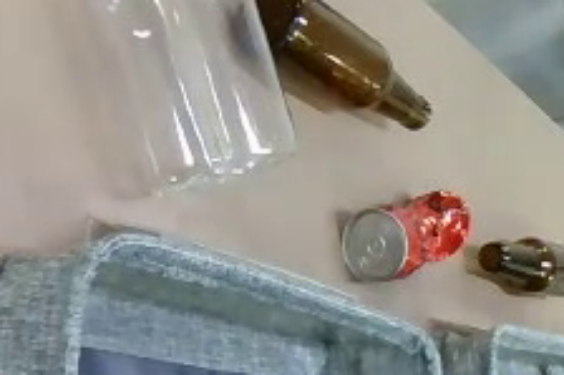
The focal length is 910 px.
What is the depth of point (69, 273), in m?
0.337
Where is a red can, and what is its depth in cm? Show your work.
Position in the image: (391, 242)
Edges: (399, 206), (414, 267)
Apparent span = √((414 - 399)² + (267 - 206)²) = 63 px
Actual span ≈ 4.3 cm
Distance from the camera = focal length × actual span / apparent span = 910 × 4.3 / 63 = 62.1 cm
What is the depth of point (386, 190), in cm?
69.9
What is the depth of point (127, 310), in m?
0.444
